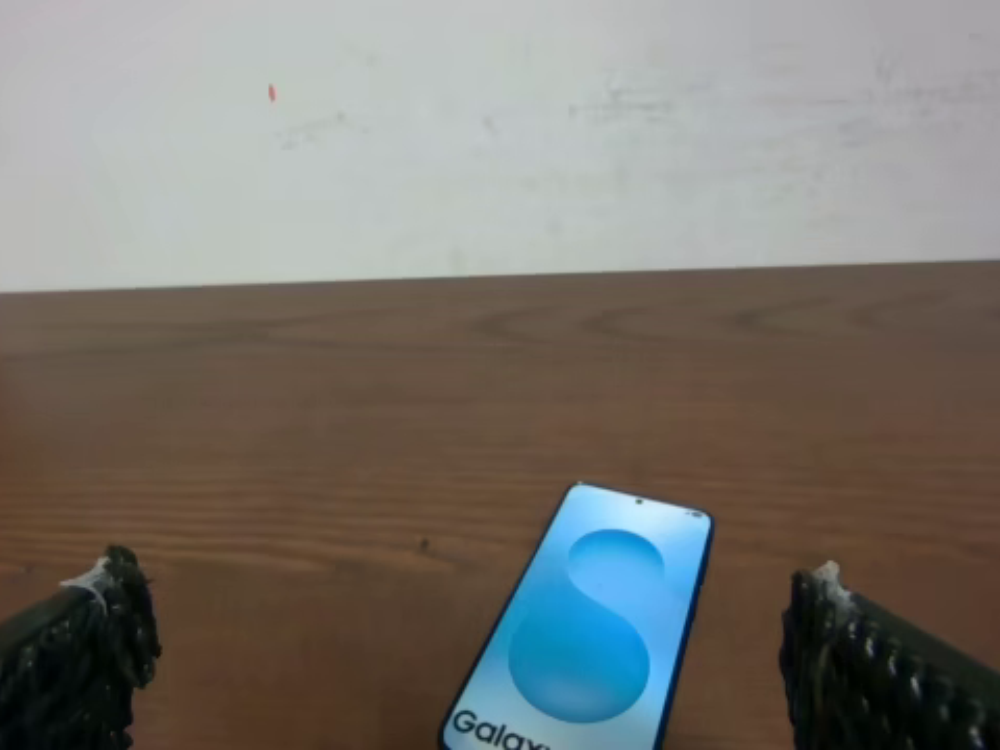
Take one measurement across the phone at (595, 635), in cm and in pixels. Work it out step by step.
True size: about 7.4 cm
Edge pixels: (502, 611), (679, 657)
Apparent size = sqrt((679 - 502)^2 + (657 - 611)^2) = 183 px
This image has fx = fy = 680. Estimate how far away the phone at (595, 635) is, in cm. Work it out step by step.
Depth = focal length * true size / apparent size = 680 * 7.4 / 183 = 27.5 cm
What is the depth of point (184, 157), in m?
0.585
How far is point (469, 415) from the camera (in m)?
0.434
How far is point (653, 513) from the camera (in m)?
0.333
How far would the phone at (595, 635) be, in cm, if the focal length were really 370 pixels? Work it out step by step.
Depth = focal length * true size / apparent size = 370 * 7.4 / 183 = 15.0 cm
